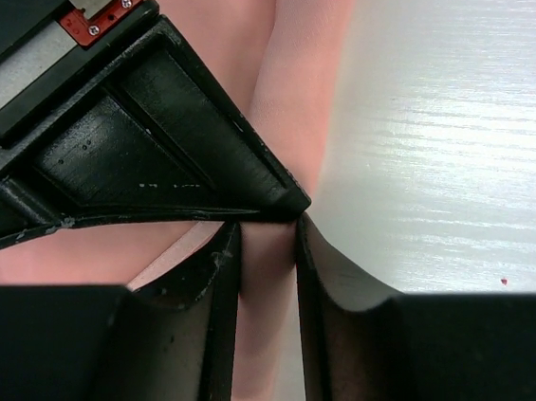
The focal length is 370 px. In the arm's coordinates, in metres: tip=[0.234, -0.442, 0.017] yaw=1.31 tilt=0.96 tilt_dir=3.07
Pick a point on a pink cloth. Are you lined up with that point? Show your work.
Pink cloth: at (262, 11)
Spot straight below the gripper: (266, 221)
Error right in the image ~ -0.003 m
Error up in the image ~ 0.088 m
Image right, in the arm's axes = (cos(yaw), sin(yaw)) = (cos(1.31), sin(1.31)) = (0.258, 0.966)
Image up, in the arm's axes = (-sin(yaw), cos(yaw)) = (-0.966, 0.258)
Move = error right * image right + error up * image up = -0.003 * (0.258, 0.966) + 0.088 * (-0.966, 0.258) = (-0.086, 0.020) m
New position = tip + move = (0.234, -0.442) + (-0.086, 0.020) = (0.148, -0.422) m
Distance to move = sqrt((-0.086)**2 + 0.020**2) = 0.088 m
Lined up (within 0.02 m)? 0.088 >= 0.02, so no
